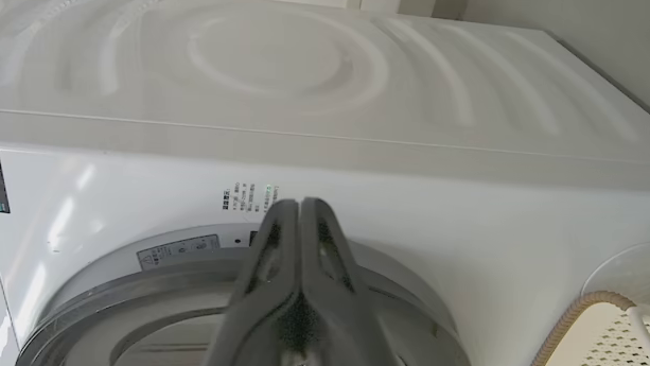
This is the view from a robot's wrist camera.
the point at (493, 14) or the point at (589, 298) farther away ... point at (493, 14)
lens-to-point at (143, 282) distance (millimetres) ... 411
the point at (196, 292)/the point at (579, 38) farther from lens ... point at (579, 38)
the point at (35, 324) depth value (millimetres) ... 501
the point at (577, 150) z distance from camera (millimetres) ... 491
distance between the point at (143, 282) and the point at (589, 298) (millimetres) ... 405
